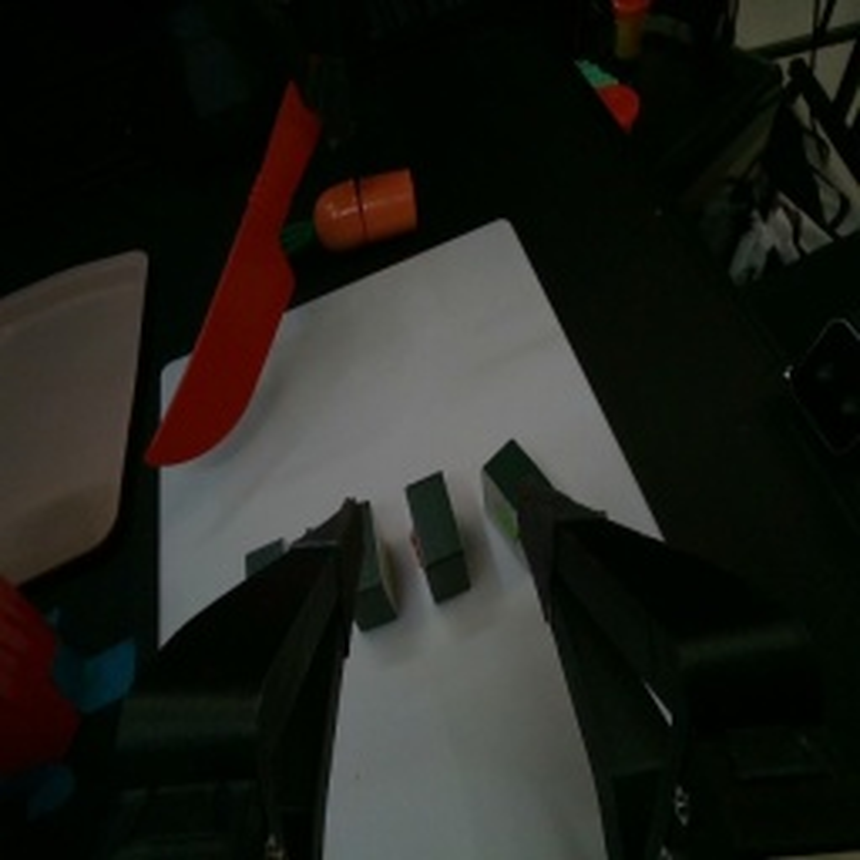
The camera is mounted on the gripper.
Measured horizontally, which side edge of the photo is a longer distance from the tan tray seen at column 68, row 340: right or left?
Answer: Right
To look directly at the tan tray seen at column 68, row 340, should a person sharing the camera's viewpoint turn right or left?
Answer: Left
